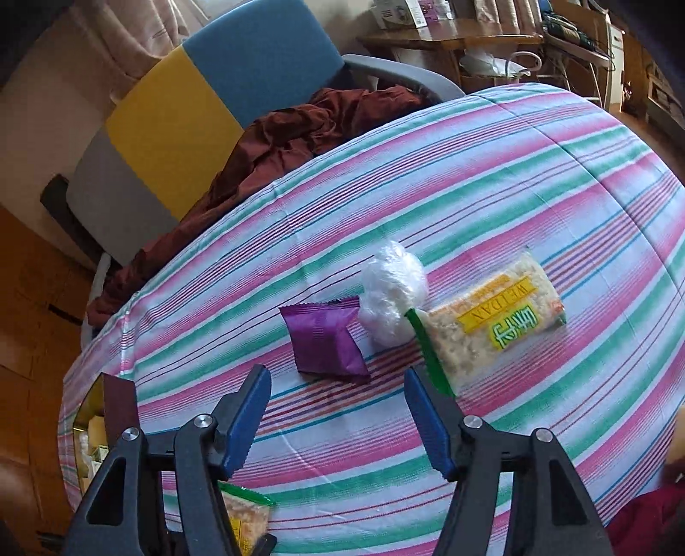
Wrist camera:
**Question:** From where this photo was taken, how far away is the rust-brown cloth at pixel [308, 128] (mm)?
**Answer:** 423 mm

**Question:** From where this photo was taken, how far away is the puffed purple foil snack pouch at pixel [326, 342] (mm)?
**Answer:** 157 mm

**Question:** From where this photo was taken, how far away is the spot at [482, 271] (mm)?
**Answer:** 171 mm

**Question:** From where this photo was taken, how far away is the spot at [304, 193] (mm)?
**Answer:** 286 mm

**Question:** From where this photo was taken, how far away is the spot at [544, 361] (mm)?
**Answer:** 128 mm

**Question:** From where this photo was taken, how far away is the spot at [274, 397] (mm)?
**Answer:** 196 mm

